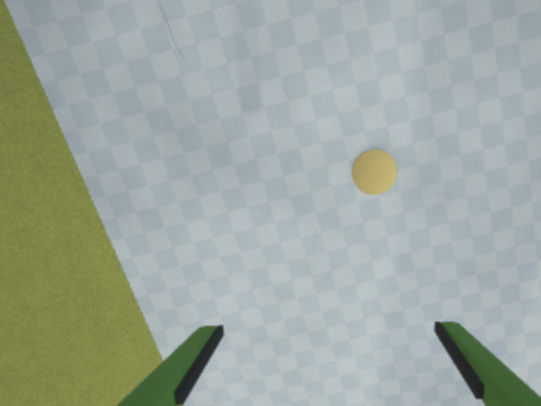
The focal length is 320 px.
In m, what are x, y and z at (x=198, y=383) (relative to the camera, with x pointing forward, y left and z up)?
(0.210, 0.042, -0.115)

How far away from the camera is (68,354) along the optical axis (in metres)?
1.197

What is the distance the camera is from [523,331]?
0.169 metres

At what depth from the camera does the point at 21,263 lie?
3.786 ft

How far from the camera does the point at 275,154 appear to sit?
176 millimetres

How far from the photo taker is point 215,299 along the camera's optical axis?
197 mm

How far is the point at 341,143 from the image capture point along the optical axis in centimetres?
16.9

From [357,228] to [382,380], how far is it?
0.104 m

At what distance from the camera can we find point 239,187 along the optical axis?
0.183 meters

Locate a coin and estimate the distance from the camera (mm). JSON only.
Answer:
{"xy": [374, 172], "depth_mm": 167}

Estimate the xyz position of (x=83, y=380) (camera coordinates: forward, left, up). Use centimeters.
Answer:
(121.0, 60.8, -61.2)

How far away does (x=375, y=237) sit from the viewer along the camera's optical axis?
0.175 metres
